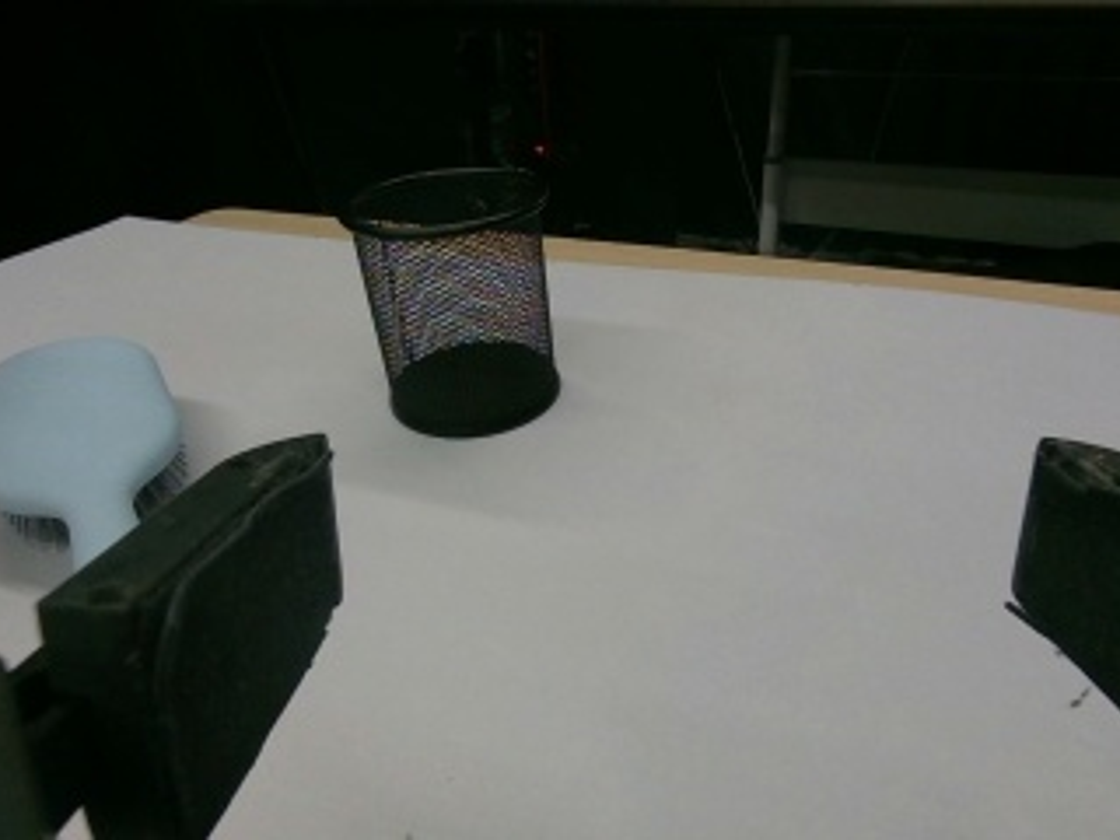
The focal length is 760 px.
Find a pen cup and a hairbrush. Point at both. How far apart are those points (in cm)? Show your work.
Pen cup: at (456, 299), depth: about 31.0 cm
Hairbrush: at (82, 439), depth: about 28.6 cm
Difference across the image: about 14.8 cm
Depth difference = 31.0 - 28.6 = 2.4 cm
Straight-line distance = sqrt(difference across the image^2 + depth difference^2) = sqrt(14.8^2 + 2.4^2) = 15.0 cm
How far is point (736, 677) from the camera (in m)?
0.232
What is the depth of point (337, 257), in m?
0.544
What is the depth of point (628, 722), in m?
0.220
